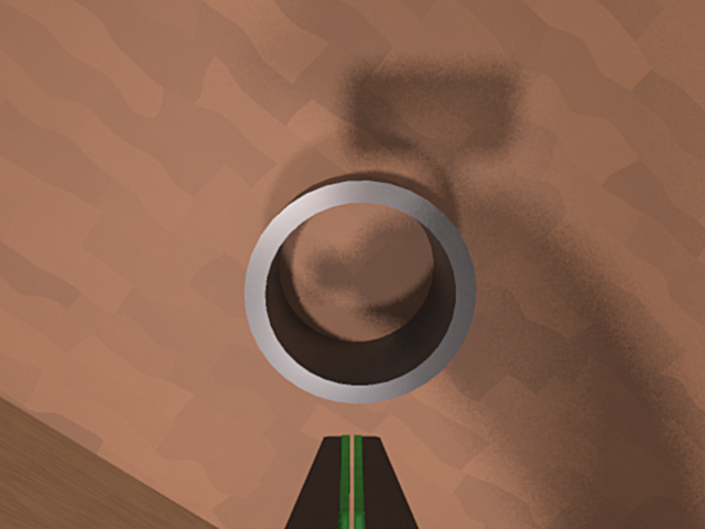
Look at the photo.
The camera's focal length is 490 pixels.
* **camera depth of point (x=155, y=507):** 0.689 m
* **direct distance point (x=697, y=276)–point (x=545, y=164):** 0.099 m
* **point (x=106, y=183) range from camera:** 0.228 m
